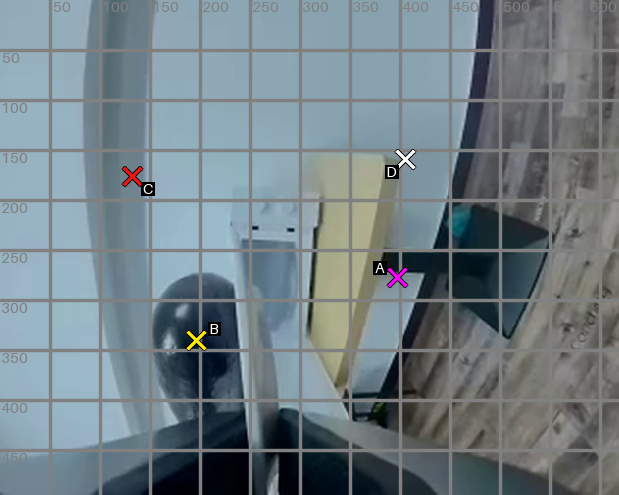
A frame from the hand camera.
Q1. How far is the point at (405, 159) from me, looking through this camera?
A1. 116.0 centimetres

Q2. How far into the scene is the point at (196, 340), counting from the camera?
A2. 9.0 centimetres

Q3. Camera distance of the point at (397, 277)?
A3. 138.3 centimetres

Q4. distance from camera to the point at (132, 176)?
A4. 94.7 centimetres

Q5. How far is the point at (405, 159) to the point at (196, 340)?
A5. 121.6 centimetres

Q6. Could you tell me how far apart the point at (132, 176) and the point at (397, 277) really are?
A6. 122.2 centimetres

